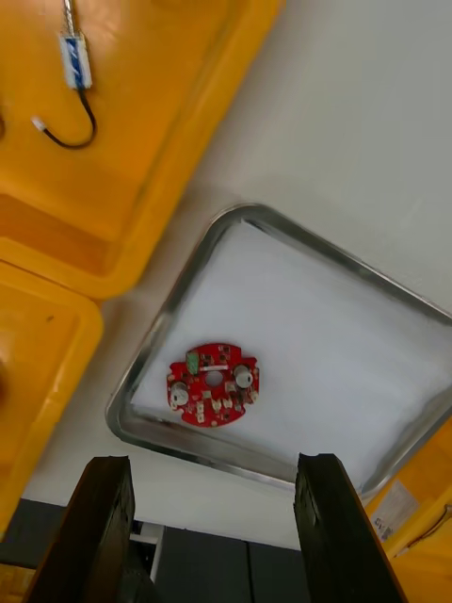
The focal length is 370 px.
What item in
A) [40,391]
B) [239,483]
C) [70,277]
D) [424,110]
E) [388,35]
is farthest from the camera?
[239,483]

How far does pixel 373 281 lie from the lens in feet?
1.085

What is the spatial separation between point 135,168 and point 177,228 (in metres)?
0.058

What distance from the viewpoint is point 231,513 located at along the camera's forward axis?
46.9 centimetres

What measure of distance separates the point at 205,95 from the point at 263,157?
3.77 inches

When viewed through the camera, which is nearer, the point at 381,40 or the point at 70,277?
the point at 70,277

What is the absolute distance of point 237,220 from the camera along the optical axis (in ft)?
1.017

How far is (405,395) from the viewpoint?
42.6 cm

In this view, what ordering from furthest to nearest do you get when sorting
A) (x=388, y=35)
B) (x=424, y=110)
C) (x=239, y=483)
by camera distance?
(x=239, y=483), (x=424, y=110), (x=388, y=35)

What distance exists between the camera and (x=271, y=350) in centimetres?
37.1

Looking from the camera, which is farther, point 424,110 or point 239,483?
point 239,483

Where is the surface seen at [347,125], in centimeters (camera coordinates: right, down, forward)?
(10.6, -13.5, 29.7)

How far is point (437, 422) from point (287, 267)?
262 millimetres

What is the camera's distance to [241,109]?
28.0cm

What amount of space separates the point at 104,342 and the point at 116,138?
176 mm

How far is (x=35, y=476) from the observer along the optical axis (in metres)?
0.391

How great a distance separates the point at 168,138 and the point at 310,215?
13.6 cm

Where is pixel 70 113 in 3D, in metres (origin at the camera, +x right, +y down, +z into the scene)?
(-0.105, -0.128, 0.262)

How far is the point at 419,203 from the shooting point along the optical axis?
0.335 metres

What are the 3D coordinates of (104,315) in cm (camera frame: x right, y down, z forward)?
(-10.0, 2.0, 33.0)

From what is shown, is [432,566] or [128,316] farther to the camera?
[432,566]

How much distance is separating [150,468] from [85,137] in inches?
13.54

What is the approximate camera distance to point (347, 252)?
13.50 inches
